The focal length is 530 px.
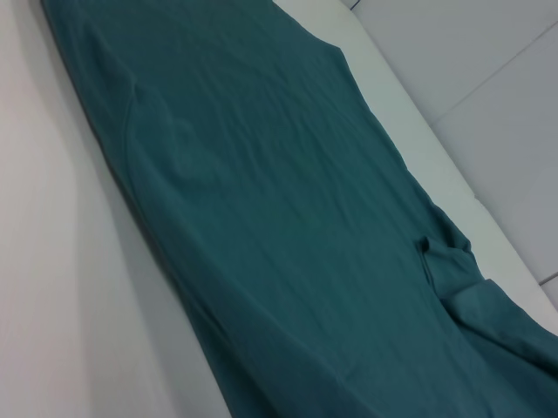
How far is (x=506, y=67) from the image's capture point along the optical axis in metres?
1.035

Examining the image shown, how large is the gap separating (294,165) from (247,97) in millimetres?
80

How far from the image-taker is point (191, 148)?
34.8 cm

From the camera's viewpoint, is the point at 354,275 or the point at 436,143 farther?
the point at 436,143

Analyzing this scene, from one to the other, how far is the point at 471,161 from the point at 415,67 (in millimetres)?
263

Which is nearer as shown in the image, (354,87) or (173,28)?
(173,28)

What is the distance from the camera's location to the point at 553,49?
0.979 metres

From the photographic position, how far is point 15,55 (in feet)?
0.941

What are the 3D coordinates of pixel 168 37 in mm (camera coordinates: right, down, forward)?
(-86, -145, 442)

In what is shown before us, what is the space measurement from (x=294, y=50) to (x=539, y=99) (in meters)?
0.548

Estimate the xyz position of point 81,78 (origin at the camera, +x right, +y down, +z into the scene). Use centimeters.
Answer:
(-11.2, -7.8, 31.3)

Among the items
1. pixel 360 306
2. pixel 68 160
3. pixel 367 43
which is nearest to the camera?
pixel 68 160

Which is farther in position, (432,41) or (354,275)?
(432,41)

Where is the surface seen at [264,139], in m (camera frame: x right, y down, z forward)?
(-0.007, -0.062, 0.448)

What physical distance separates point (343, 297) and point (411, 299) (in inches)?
4.17

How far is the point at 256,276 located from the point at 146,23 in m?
0.235

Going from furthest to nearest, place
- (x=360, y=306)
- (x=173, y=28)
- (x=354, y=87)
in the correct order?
(x=354, y=87)
(x=173, y=28)
(x=360, y=306)

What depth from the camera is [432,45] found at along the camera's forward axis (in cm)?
115.3

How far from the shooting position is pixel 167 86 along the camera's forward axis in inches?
15.34

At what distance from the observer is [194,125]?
1.259 feet

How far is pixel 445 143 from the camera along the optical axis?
1.092 meters

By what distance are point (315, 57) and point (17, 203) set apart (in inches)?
22.46

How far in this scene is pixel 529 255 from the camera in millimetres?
944
